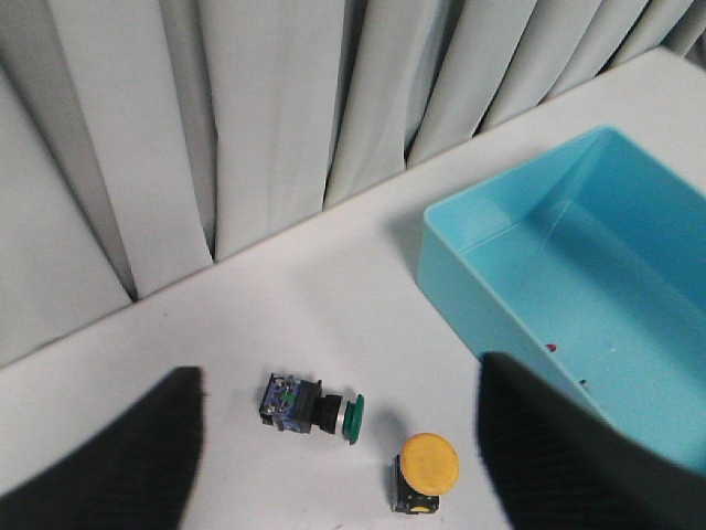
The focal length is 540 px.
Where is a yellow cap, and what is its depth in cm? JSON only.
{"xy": [427, 457], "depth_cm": 35.1}
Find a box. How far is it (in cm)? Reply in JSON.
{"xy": [571, 254], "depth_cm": 54.6}
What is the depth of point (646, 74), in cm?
72.6
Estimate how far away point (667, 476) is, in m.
0.07
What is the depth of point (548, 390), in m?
0.09
